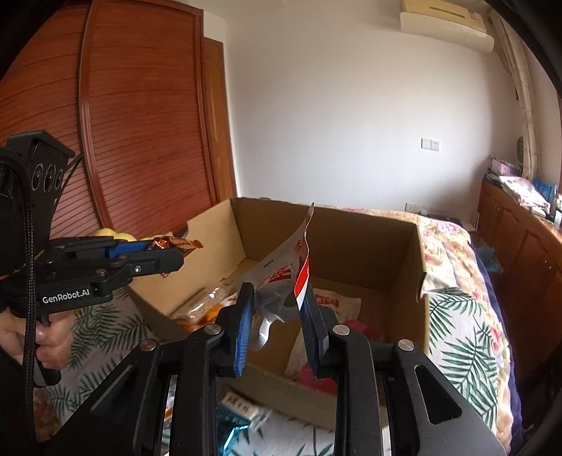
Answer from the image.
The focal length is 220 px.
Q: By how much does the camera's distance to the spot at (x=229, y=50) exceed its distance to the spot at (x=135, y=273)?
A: 1.50 metres
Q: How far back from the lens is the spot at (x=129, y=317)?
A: 0.28 metres
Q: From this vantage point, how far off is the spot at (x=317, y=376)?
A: 0.07 metres
